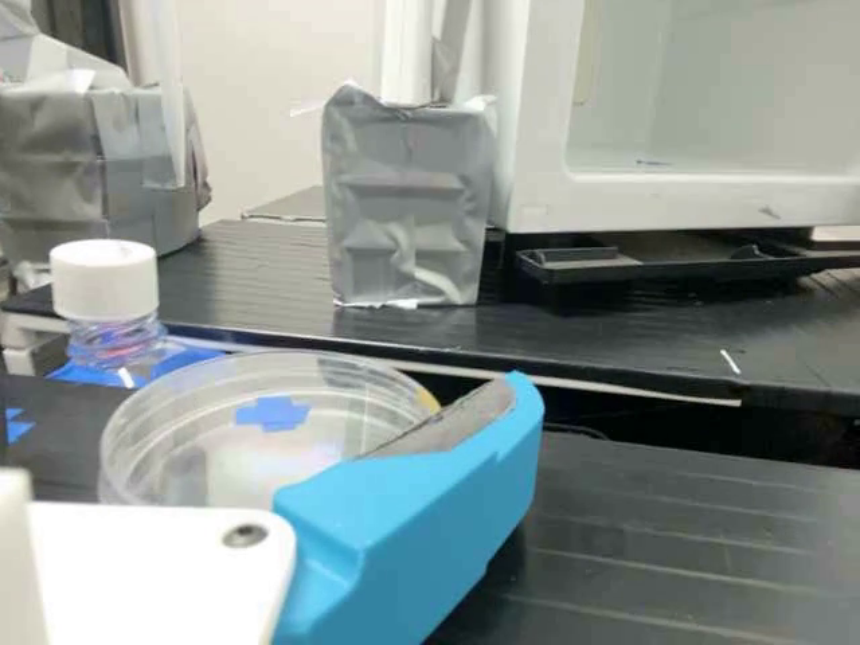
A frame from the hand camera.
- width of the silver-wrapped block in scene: 92 millimeters
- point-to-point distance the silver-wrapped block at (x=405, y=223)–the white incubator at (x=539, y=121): 96 millimeters
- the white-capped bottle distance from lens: 245 millimeters
